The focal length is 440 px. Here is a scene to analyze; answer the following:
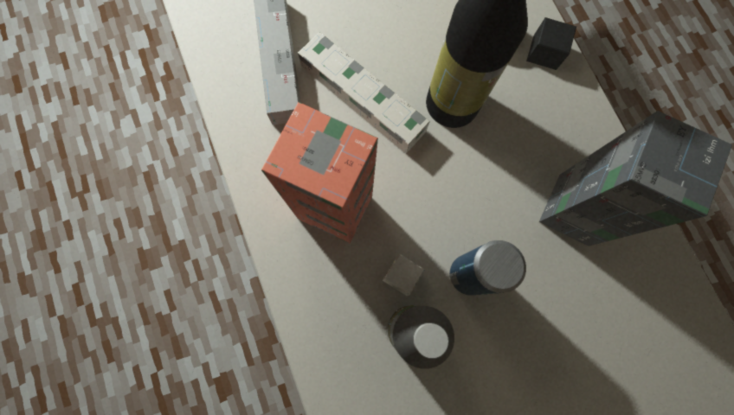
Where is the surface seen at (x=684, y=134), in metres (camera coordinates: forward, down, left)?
(0.396, -0.066, -0.285)

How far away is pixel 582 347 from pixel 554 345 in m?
0.035

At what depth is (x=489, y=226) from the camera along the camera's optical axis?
0.584 metres

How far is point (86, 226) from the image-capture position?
1.277m

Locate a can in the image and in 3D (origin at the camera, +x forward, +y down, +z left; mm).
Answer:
(489, 269), at (439, 62, -122)

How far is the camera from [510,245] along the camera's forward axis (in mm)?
444

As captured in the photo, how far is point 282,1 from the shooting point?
0.610 meters

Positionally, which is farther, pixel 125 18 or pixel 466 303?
pixel 125 18

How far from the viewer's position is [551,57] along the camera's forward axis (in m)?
0.611

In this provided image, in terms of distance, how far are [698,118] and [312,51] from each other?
1355mm

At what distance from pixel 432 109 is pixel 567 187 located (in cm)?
20.0

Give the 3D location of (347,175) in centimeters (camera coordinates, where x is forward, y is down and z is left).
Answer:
(36.9, -2.7, 1.6)

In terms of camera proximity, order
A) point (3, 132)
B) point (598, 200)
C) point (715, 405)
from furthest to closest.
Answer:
1. point (3, 132)
2. point (715, 405)
3. point (598, 200)

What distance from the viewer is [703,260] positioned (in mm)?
1277

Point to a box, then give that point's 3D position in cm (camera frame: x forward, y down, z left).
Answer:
(277, 60), at (59.1, -19.8, 12.0)

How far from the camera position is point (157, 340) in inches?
47.72

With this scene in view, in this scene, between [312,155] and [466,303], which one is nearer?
[312,155]

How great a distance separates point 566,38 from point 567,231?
262mm

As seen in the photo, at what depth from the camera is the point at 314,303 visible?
0.560m
